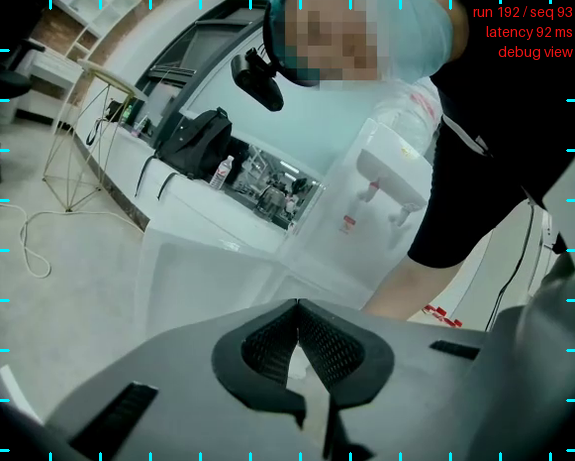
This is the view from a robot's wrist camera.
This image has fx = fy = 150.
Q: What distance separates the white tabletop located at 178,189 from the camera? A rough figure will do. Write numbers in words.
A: Seventy-two centimetres.
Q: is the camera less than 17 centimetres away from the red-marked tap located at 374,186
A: No.
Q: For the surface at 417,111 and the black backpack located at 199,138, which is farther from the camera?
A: The black backpack located at 199,138.
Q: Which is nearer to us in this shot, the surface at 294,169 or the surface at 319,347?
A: The surface at 319,347.
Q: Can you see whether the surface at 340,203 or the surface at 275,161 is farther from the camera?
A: The surface at 275,161.
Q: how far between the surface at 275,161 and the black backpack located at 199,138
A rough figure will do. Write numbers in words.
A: Fifty-six centimetres.
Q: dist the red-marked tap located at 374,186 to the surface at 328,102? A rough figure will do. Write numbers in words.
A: One hundred six centimetres.
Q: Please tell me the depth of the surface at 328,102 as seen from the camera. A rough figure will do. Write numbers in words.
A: Ninety-three centimetres.
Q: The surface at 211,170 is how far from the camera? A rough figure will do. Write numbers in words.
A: Ninety-five centimetres.
